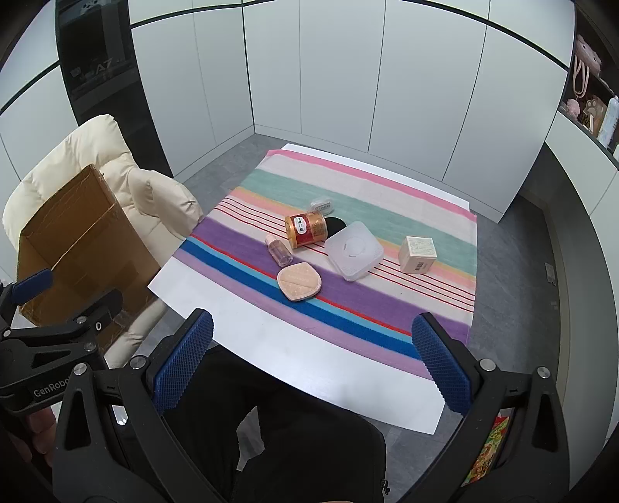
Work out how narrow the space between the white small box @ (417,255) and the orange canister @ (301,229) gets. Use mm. approximately 132 mm
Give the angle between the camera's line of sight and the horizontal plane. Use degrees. approximately 55 deg
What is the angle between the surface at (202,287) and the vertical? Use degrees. approximately 90 deg
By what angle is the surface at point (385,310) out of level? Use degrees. approximately 1 deg
